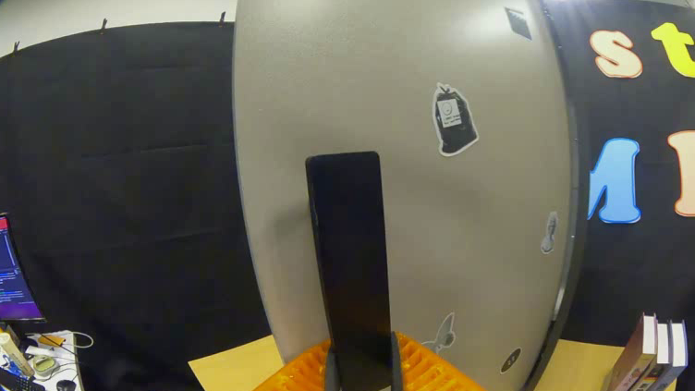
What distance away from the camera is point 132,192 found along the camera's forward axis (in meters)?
0.90

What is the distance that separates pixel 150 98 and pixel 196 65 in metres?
0.26

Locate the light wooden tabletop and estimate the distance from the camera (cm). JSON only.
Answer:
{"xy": [227, 372], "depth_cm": 65.0}

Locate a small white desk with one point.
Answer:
(55, 388)

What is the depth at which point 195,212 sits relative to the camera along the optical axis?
1.05 m

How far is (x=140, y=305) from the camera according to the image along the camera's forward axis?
2.943 ft

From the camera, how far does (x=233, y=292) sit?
1.13m

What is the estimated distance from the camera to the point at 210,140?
109.1 cm

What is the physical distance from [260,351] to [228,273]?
17.58 inches

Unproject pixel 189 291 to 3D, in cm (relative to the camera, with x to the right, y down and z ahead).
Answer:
(-62.6, 41.9, 101.9)

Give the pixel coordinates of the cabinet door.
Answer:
[408,143]

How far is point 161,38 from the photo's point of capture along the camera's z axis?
0.96m

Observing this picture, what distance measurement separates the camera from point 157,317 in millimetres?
929

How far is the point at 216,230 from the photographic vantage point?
3.608 ft

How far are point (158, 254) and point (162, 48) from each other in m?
0.97

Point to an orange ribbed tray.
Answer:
(436,383)

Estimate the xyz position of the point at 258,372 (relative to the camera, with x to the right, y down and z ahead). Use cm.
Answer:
(-25.1, 53.7, 65.4)

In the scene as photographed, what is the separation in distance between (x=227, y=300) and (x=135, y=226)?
508 millimetres
